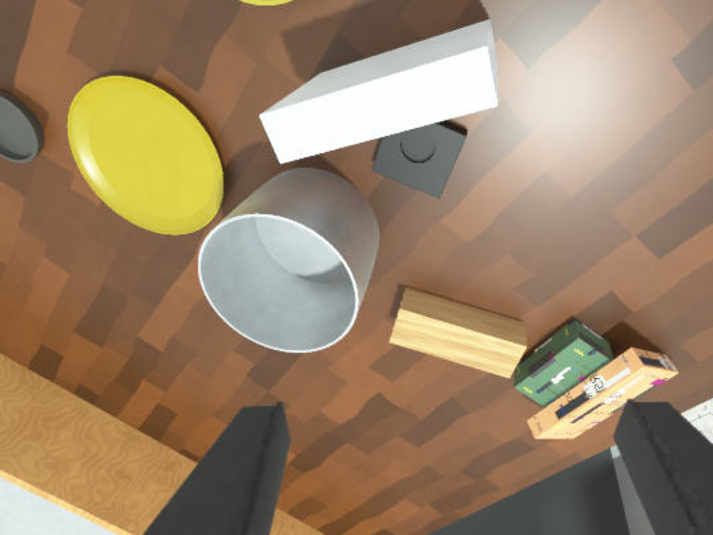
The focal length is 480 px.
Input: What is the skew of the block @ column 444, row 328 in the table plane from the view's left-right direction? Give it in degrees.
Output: ~11°
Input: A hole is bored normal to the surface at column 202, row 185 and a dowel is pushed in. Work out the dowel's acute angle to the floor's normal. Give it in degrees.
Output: ~0°
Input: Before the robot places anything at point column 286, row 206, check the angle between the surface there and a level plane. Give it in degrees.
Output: ~89°
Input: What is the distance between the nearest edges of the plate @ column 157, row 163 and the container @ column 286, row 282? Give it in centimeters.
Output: ~2.7 centimetres
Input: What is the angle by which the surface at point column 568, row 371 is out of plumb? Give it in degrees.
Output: ~90°
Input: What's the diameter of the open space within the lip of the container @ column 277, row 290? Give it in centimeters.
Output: ~12.7 centimetres
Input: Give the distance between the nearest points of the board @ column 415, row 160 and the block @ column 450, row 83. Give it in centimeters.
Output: ~0.4 centimetres
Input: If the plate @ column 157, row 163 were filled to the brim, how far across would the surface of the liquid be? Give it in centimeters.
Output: ~14.3 centimetres
